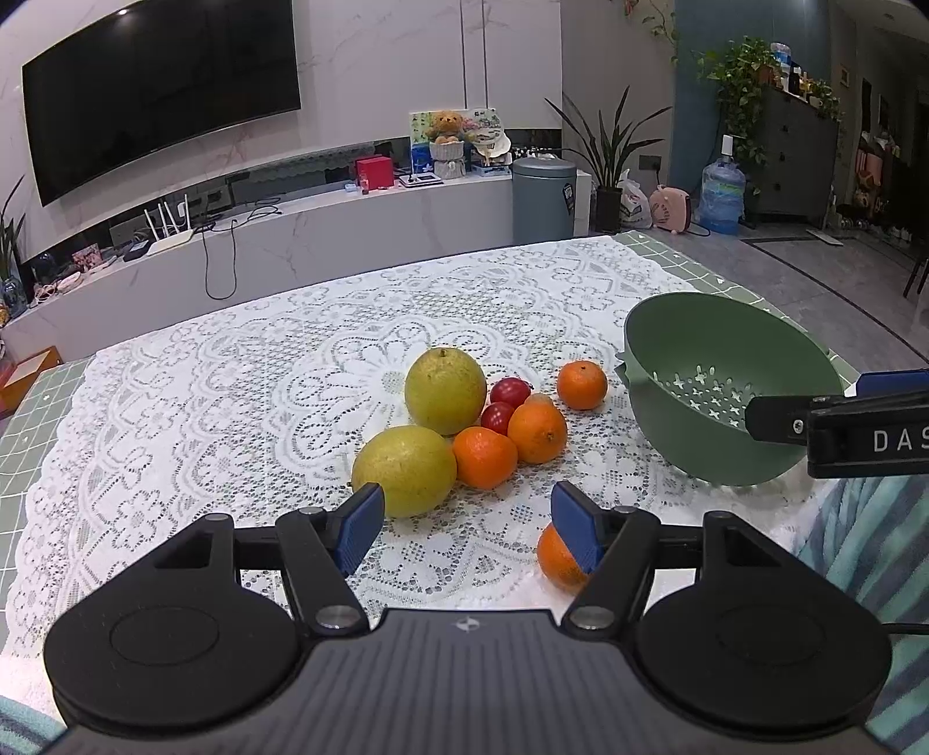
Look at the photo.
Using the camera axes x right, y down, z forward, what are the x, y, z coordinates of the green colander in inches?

(9.1, -1.3, 15.0)

